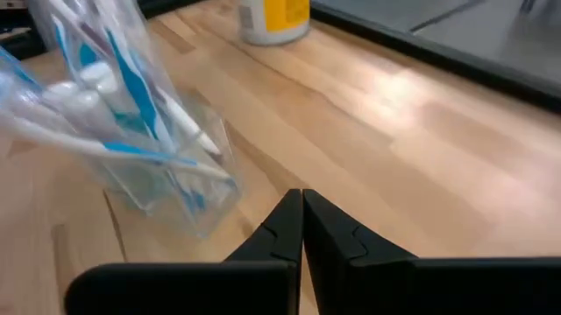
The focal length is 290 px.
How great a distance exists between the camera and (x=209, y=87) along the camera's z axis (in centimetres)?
34.8

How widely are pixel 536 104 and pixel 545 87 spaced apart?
0.017 metres

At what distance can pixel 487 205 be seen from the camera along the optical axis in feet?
0.659

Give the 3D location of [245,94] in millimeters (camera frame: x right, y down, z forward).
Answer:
(-38, -70, 330)

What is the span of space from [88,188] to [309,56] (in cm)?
29.2

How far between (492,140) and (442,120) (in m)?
0.043

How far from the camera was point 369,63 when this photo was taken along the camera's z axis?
13.71 inches

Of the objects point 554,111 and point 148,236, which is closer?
point 148,236

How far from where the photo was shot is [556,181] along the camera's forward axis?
208 mm

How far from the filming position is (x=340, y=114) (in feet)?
0.942

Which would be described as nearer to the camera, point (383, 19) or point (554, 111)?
point (554, 111)

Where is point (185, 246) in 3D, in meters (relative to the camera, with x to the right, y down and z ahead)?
(-0.067, 0.066, 0.204)

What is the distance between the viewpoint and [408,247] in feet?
0.613

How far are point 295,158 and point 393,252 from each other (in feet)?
0.633

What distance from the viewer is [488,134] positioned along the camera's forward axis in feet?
0.811

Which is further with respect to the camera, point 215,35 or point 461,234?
point 215,35

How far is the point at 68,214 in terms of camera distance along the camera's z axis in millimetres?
235

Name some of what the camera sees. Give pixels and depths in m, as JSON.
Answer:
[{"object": "yellow label", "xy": [282, 13], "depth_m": 0.378}]
